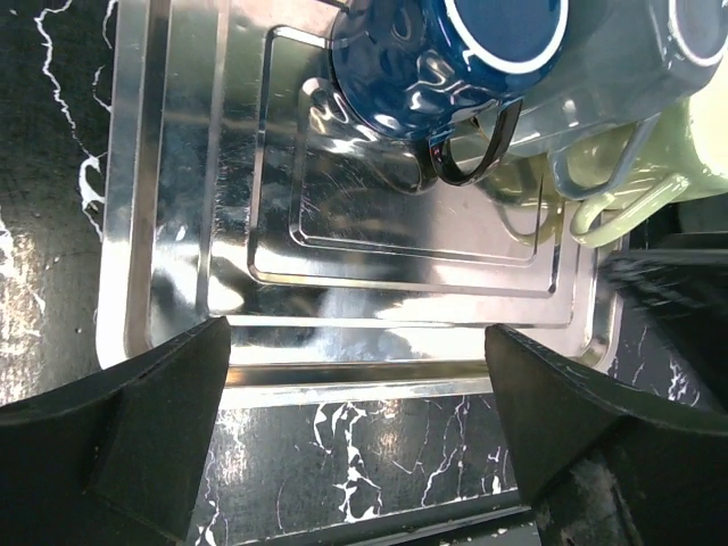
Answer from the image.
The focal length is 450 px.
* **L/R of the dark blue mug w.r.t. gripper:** Right.
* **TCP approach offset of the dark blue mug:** 109 millimetres.
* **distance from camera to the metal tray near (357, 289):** 255 millimetres.
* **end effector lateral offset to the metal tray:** Left by 3 millimetres.
